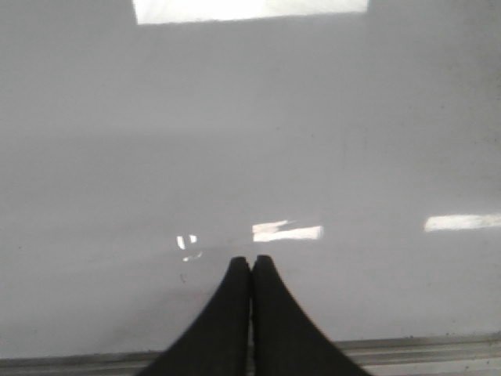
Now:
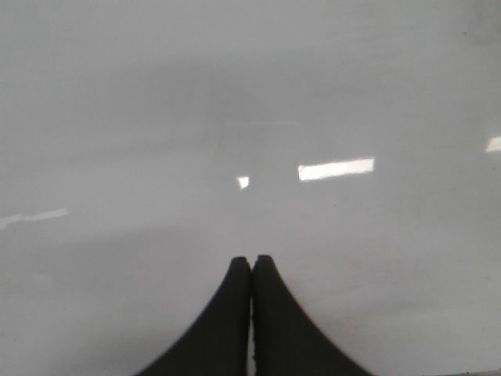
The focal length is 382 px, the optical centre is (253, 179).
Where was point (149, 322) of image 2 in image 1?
[31, 251]
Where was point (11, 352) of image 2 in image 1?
out of view
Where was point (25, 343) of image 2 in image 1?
out of view
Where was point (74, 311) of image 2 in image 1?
out of view
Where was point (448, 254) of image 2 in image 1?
[392, 196]
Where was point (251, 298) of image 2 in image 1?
on the gripper
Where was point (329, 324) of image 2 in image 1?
hidden
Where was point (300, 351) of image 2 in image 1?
on the gripper
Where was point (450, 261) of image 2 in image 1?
[394, 204]
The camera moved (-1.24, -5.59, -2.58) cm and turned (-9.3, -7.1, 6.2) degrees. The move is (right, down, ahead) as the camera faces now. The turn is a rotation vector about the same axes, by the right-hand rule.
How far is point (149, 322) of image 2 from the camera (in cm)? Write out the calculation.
Same point in image 1: (31, 251)
Lens distortion: small
With the camera's turn undone = (31, 251) rotated by (9.3, 7.1, -6.2) degrees = (99, 205)
Parallax in y = 205 - 322 = -117 px
Pixels from centre = 205 - 179 = 26 px
Depth = (focal length · move down - pixels from centre · move ahead) / parallax = (382 · (-5.59) - 26 · (-2.58)) / (-117) = (-2135.38 - (-67.08)) / (-117) = -2068.3 / (-117) = 17.7 cm
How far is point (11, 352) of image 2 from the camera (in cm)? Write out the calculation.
Same point in image 1: out of view, so can't triangulate
Depth ≈ 18.6 cm
